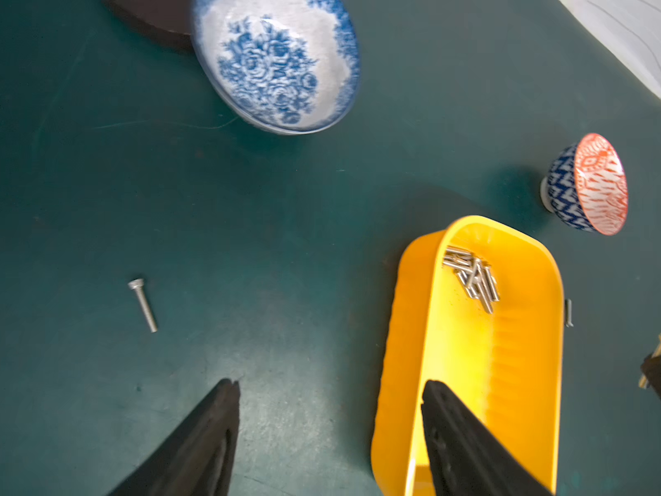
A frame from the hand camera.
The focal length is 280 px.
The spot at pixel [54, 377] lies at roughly 6.6 inches from the camera.
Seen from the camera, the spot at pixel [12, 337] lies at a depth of 6.3 inches.
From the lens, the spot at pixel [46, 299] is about 6.6 inches away.
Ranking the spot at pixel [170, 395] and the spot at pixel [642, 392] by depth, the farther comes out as the spot at pixel [642, 392].
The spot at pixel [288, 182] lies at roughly 9.1 inches from the camera.
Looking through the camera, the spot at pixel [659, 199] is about 19.5 inches away.
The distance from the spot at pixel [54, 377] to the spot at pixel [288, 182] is 7.5 inches.
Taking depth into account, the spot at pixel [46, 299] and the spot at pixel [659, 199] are 33.1 inches apart.
